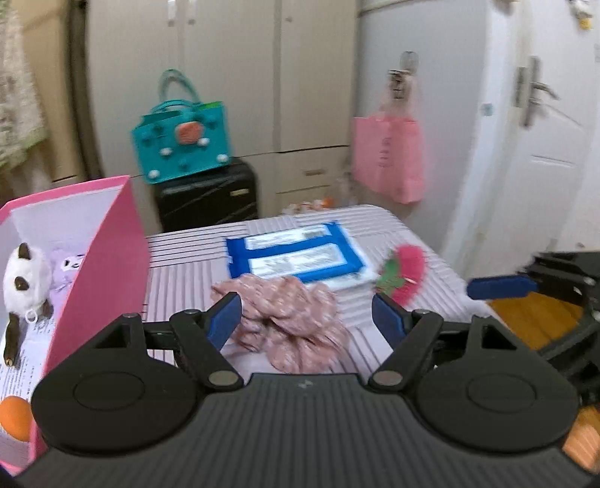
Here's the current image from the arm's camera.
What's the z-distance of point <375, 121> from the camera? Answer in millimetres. 923
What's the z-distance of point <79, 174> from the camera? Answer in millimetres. 900
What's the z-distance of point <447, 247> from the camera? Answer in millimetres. 811
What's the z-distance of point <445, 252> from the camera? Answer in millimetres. 819
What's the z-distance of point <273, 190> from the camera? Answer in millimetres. 1229
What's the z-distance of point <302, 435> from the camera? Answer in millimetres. 42
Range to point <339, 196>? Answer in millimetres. 1268
